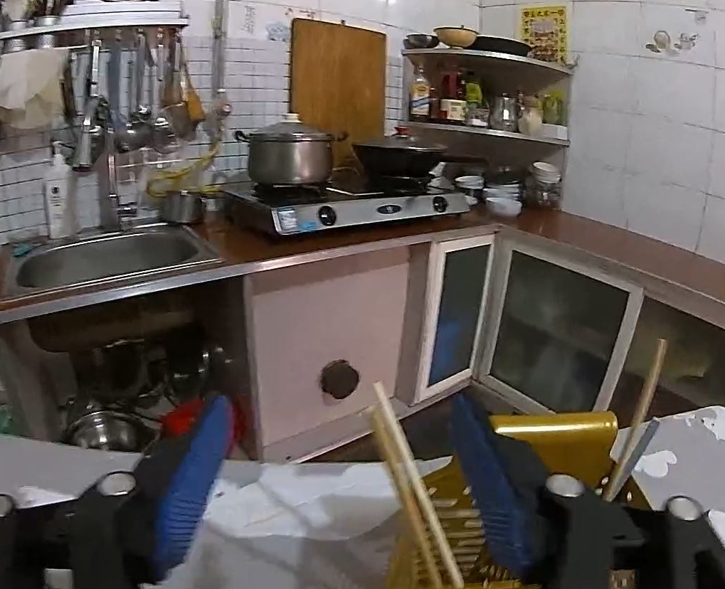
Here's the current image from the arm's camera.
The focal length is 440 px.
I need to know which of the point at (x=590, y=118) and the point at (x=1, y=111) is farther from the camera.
point at (x=590, y=118)
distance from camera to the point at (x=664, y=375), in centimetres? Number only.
109.1
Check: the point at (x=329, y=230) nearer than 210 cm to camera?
Yes.
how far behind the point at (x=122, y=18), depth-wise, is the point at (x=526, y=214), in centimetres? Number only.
70.3
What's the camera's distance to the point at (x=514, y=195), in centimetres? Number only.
176.1
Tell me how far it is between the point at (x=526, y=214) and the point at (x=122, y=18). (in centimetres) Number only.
158.1
